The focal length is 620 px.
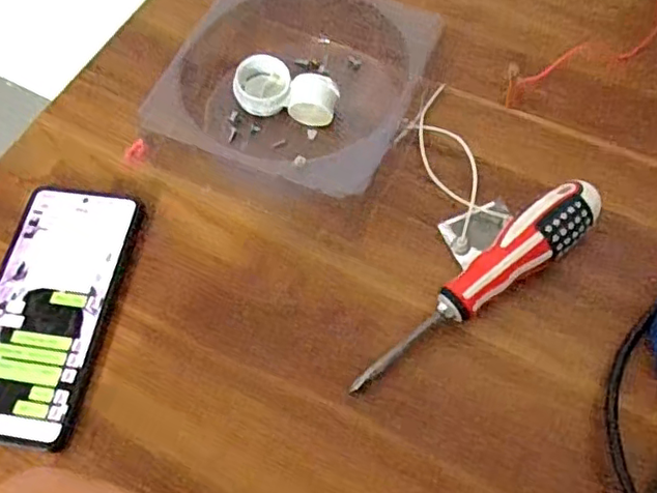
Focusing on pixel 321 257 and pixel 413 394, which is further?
pixel 321 257

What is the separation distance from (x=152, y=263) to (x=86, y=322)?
0.06 meters

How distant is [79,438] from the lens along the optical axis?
35.4 cm

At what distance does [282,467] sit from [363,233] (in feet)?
0.50

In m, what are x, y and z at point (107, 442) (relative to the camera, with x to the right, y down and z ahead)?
(-0.125, 0.111, 0.352)

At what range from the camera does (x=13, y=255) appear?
1.322ft

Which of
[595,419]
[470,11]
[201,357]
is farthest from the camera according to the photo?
[470,11]

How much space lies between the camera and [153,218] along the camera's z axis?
0.42 m

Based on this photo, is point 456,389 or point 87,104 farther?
point 87,104

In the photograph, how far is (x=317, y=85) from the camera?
42.3 cm

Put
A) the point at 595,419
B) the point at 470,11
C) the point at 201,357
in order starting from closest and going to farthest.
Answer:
the point at 595,419 → the point at 201,357 → the point at 470,11

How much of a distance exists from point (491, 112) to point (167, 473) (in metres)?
0.32

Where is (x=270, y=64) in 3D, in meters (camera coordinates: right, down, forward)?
(-0.042, -0.133, 0.457)

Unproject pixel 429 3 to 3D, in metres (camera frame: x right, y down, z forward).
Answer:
(0.081, -0.194, 0.498)

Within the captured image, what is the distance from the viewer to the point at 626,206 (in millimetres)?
398

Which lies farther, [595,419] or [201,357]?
[201,357]

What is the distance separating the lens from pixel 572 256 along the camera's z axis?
0.39 meters

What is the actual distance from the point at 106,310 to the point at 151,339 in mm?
35

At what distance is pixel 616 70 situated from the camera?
0.45 meters

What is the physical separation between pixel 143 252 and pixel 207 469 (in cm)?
14.7

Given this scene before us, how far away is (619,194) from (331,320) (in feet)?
0.67

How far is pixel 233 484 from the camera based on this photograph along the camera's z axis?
346 mm

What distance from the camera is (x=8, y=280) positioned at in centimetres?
39.5
